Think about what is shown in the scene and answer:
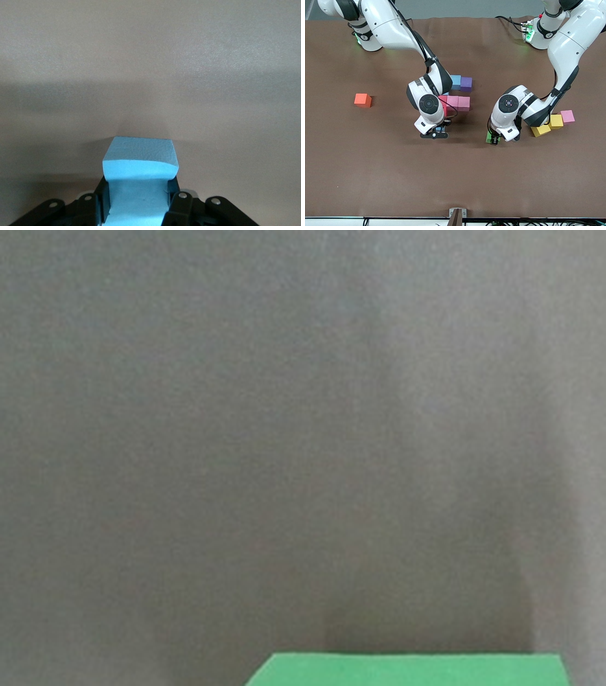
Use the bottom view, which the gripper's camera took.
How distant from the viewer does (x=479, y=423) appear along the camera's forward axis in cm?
18.0

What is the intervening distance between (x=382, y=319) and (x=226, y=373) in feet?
0.113

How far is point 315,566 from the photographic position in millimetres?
184

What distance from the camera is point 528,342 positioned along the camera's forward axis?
17.8cm

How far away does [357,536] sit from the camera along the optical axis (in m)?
0.183

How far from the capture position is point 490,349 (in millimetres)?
179

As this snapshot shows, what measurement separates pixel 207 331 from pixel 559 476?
80 mm

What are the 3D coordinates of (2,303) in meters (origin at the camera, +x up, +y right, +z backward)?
(0.031, -0.060, -0.189)

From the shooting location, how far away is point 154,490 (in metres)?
0.187

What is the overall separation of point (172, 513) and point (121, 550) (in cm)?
1.3

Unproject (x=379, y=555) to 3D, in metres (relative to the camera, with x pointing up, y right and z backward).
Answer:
(-0.021, 0.017, -0.183)

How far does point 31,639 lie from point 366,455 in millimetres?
82

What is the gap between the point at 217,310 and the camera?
185mm

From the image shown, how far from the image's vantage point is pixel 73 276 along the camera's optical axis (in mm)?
188

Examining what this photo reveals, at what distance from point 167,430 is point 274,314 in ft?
0.108

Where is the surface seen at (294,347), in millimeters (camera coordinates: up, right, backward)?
(23, -1, -183)

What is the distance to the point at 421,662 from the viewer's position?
166 millimetres

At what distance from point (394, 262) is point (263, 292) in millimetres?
28
